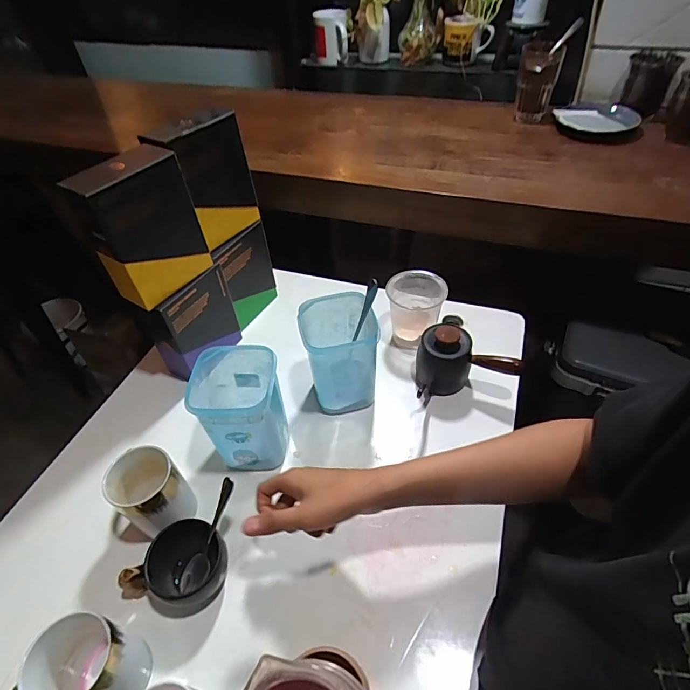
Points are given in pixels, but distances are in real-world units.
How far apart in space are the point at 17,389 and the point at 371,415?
6.350ft

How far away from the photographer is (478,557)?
1.595 feet

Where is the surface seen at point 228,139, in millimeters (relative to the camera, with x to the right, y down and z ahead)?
(-159, -281, 593)

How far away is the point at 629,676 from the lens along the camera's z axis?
24.3cm

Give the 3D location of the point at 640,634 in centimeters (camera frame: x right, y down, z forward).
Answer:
(16.5, 16.2, 24.2)

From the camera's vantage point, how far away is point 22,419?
191.2 centimetres

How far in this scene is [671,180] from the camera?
2.230 feet

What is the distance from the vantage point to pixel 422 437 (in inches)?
23.72

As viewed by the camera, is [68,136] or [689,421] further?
[68,136]

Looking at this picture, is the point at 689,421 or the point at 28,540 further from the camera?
the point at 28,540

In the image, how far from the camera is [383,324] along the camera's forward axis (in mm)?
739

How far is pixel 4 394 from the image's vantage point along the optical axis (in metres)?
1.885

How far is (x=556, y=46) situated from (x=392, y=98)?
0.367 meters

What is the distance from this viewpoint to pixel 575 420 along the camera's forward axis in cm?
42.2

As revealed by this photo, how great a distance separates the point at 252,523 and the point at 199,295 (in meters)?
0.338

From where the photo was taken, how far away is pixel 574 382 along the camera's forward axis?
828 mm

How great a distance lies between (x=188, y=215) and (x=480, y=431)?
485 mm

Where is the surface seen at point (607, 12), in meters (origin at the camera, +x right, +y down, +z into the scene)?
(0.460, -0.583, 0.758)

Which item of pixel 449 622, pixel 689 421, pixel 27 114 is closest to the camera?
pixel 689 421

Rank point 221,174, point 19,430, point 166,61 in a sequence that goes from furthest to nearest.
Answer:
point 19,430, point 166,61, point 221,174

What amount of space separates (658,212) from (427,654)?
0.661 m

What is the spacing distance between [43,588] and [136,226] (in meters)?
0.448

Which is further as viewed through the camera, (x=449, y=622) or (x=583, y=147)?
(x=583, y=147)
